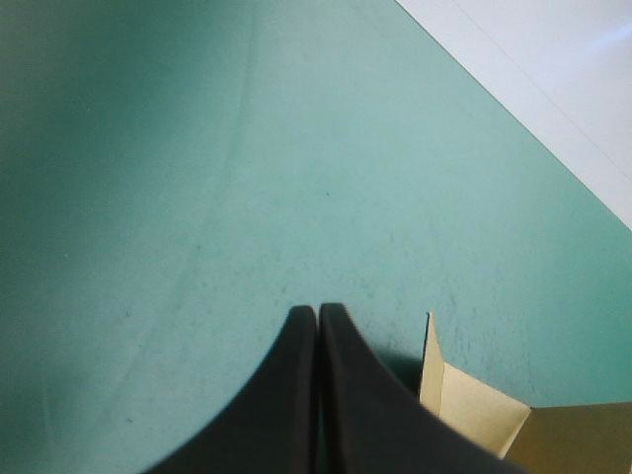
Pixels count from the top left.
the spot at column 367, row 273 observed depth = 37 centimeters
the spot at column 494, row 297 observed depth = 45 centimeters
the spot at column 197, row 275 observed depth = 29 centimeters
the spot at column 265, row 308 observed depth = 31 centimeters
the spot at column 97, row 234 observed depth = 26 centimeters
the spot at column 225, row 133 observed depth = 34 centimeters
